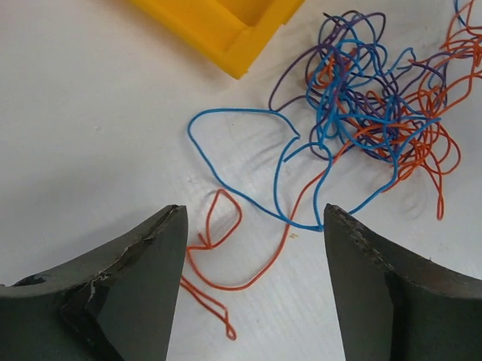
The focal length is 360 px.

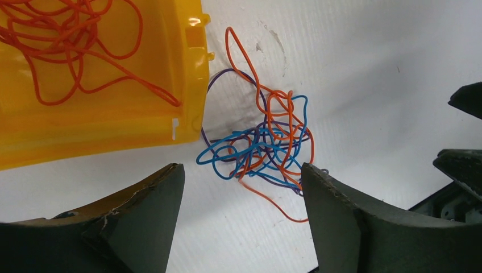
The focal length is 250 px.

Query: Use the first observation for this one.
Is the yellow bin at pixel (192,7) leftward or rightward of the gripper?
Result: left
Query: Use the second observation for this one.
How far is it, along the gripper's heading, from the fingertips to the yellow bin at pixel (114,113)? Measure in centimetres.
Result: ~1 cm
